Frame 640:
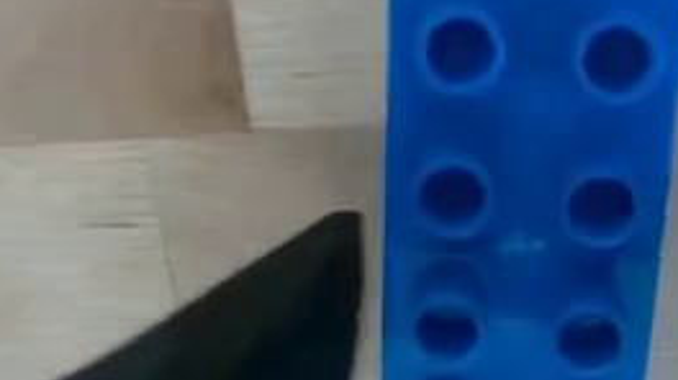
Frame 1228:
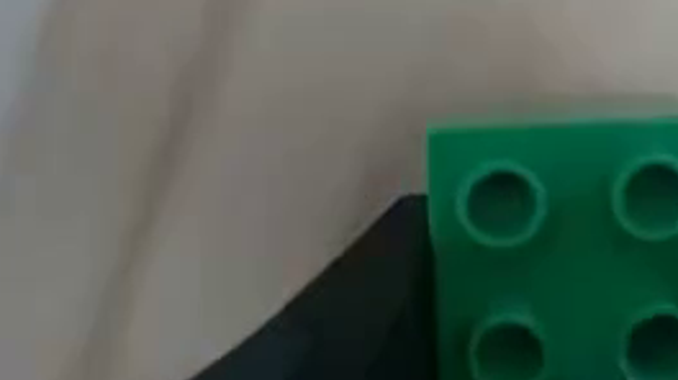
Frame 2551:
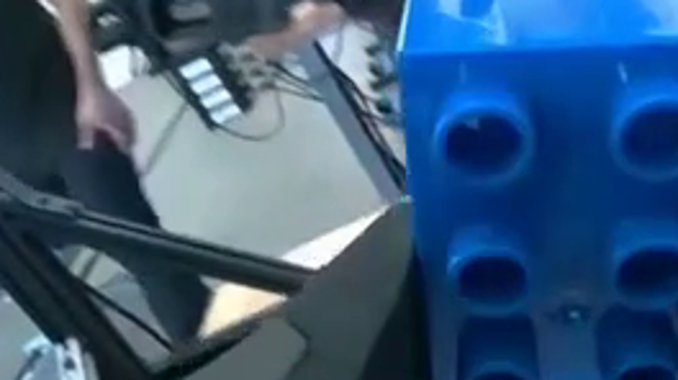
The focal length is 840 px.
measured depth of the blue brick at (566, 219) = 83 mm
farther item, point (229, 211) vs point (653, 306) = point (229, 211)
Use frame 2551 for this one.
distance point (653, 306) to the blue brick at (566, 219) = 13 mm
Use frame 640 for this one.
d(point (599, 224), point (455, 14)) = 27 mm
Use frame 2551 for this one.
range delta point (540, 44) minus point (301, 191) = -2848 mm
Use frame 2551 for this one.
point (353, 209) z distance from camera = 2612 mm
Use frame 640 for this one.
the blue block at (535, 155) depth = 86 mm
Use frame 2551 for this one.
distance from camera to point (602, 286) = 87 mm
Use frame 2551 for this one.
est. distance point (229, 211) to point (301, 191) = 320 mm
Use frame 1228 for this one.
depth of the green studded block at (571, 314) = 90 mm
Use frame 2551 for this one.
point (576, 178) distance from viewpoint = 80 mm
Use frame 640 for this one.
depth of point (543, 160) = 86 mm
